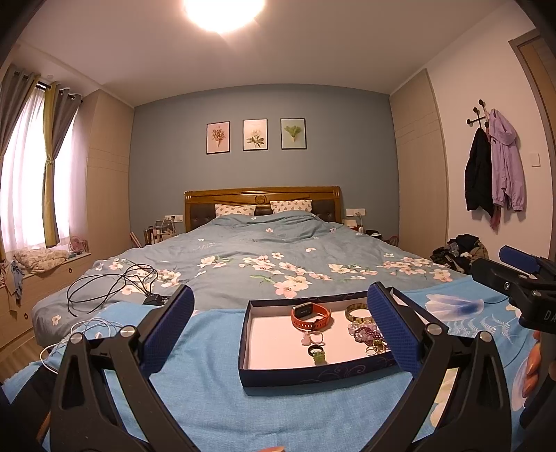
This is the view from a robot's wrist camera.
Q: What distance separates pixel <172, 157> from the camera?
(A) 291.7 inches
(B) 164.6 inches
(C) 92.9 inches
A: (C) 92.9 inches
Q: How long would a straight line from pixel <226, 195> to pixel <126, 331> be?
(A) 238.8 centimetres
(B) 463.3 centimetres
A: (A) 238.8 centimetres
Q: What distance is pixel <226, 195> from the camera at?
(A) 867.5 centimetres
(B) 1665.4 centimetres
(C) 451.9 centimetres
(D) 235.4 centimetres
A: (D) 235.4 centimetres
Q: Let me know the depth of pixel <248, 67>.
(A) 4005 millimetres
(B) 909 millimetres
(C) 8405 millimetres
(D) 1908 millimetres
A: (D) 1908 millimetres
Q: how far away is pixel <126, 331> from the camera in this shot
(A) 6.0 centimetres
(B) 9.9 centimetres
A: (A) 6.0 centimetres
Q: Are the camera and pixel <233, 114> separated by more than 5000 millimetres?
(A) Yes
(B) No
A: (B) No
